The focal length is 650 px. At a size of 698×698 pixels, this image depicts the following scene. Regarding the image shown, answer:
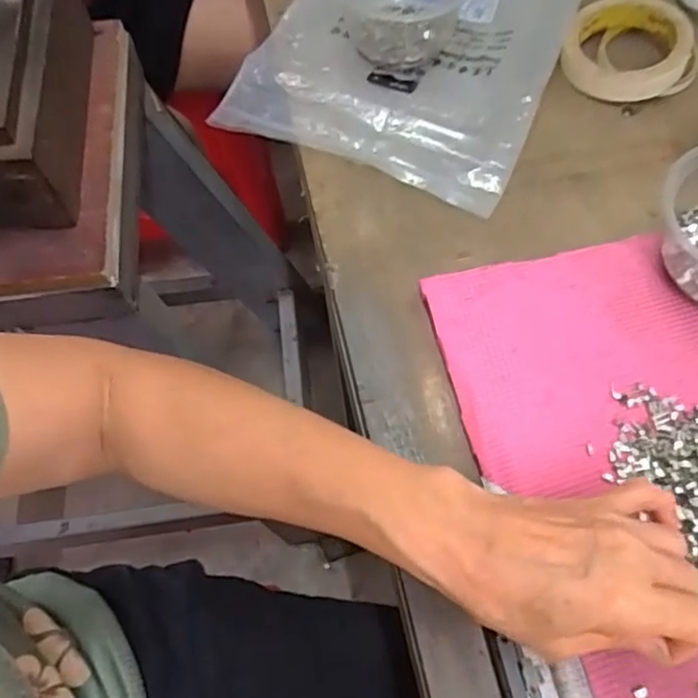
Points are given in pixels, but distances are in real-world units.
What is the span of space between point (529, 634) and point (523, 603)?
0.02 meters

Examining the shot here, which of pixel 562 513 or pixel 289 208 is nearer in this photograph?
pixel 562 513

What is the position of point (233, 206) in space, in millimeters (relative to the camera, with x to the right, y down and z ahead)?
(-148, -186, 861)

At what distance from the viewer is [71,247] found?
20.34 inches

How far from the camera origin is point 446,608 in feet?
1.16

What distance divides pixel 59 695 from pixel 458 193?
1.333 feet

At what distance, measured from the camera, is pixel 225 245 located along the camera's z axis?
37.74 inches

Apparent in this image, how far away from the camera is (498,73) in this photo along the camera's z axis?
525mm

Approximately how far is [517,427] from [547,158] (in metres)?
0.23

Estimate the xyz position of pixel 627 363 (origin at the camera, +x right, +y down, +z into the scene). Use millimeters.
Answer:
(176, 9, 398)

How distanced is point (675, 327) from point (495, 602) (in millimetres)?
232

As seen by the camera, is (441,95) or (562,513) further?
(441,95)

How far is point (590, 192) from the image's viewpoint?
0.48m

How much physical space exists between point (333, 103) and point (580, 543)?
39.1 centimetres

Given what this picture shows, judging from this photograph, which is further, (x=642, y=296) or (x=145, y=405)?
(x=642, y=296)

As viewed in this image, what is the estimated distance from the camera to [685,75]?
507 millimetres

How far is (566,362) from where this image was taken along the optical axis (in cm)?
40.0

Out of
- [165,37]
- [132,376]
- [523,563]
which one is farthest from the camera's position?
[165,37]

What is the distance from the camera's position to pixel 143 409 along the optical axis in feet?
1.09

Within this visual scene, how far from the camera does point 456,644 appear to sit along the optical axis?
0.34m

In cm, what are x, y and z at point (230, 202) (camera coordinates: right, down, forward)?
(-15.1, -18.9, 85.2)

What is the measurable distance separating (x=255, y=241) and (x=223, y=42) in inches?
10.24

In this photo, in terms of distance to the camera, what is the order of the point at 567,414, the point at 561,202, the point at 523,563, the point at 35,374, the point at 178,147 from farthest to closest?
the point at 178,147, the point at 561,202, the point at 567,414, the point at 35,374, the point at 523,563
